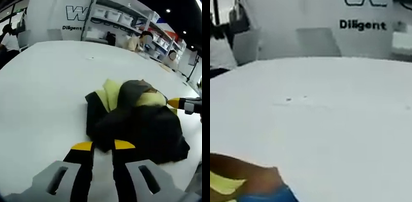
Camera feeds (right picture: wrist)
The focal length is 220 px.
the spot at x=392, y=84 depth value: 51.6 centimeters
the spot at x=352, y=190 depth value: 18.6 centimeters
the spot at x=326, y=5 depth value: 239.3 centimeters
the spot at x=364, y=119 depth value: 33.1 centimeters
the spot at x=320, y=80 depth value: 56.5 centimeters
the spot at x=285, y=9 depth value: 230.0 centimeters
